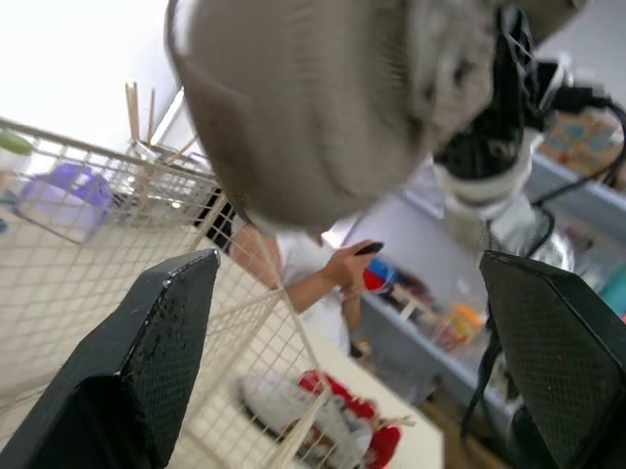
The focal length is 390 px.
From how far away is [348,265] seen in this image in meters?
0.925

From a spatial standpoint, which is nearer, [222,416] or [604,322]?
[604,322]

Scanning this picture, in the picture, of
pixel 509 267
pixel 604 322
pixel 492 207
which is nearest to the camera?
pixel 604 322

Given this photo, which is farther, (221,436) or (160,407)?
(221,436)

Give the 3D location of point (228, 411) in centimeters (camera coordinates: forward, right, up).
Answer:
(42.3, -9.6, -19.7)

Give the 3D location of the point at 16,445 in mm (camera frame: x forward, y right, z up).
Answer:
(50, -39, -28)

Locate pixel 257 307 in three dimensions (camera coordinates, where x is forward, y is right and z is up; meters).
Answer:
(0.330, -0.049, -0.063)

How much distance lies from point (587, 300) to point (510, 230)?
0.784ft

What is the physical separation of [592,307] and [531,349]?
0.018 metres

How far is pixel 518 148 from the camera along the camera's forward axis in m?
0.229

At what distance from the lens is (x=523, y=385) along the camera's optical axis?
0.083 meters

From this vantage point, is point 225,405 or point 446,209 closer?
point 446,209

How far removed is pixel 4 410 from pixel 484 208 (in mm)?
380

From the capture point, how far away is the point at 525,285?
3.21 inches

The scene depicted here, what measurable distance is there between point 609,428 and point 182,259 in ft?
0.279

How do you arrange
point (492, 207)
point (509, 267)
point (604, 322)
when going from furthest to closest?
point (492, 207)
point (509, 267)
point (604, 322)

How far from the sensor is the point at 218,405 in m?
0.424

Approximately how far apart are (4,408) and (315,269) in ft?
2.548

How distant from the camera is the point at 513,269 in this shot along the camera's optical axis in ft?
0.286

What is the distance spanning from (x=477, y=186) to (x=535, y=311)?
0.198 metres

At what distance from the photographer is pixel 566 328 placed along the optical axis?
2.66 inches

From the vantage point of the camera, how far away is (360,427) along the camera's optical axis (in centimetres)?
44.8

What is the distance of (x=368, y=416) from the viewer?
0.494 m
